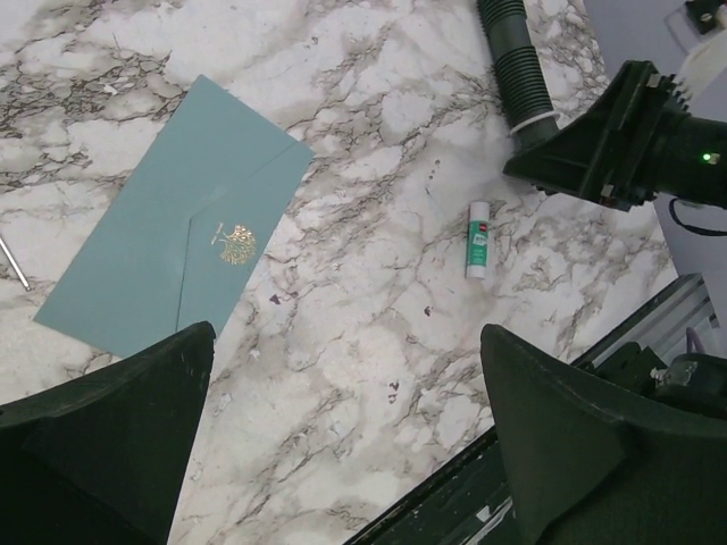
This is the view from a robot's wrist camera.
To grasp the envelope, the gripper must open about 111 mm.
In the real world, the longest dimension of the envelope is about 219 mm.
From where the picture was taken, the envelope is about 331 mm away.
